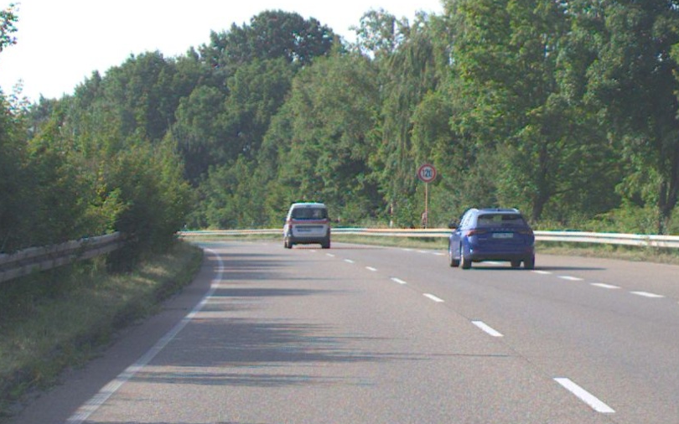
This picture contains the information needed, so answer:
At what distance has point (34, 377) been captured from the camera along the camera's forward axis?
2275 cm

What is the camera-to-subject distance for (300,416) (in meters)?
20.7

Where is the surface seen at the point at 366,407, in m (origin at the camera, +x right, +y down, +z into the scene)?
(0.20, 1.45, 21.50)

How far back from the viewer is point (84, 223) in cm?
3361

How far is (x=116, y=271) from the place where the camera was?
138 ft

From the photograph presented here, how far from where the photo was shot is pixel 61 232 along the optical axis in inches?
1236

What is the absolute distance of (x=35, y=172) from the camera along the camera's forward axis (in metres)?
29.3

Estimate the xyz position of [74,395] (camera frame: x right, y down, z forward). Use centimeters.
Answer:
(-211, 146, 2288)

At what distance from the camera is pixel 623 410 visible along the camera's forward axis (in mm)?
21160

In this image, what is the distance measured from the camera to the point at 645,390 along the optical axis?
23727 millimetres

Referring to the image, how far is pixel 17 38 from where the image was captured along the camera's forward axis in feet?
99.8

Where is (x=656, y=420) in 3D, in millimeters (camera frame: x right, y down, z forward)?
(2242, 1464, 20251)
